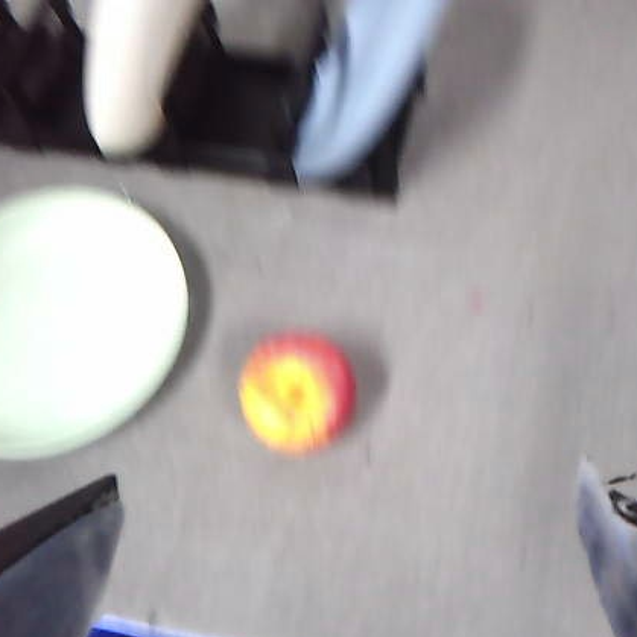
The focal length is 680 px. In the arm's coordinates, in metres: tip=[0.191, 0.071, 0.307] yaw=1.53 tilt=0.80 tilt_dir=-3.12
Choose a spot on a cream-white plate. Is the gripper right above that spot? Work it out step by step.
Cream-white plate: at (41, 327)
Going straight down, the gripper lands at: (384, 614)
Offset right in the picture ≈ -0.241 m
Offset up in the picture ≈ 0.191 m
Picture right, in the arm's axes = (cos(yaw), sin(yaw)) = (cos(1.53), sin(1.53)) = (0.041, 0.999)
Picture up, in the arm's axes = (-sin(yaw), cos(yaw)) = (-0.999, 0.041)
Move = offset right × picture right + offset up × picture up = -0.241 × (0.041, 0.999) + 0.191 × (-0.999, 0.041) = (-0.201, -0.233) m
Target = tip + move = (0.191, 0.071) + (-0.201, -0.233) = (-0.010, -0.162) m
Distance to move = √((-0.201)² + (-0.233)²) = 0.308 m
Lined up (within 0.02 m)? 0.308 ≥ 0.02, so no
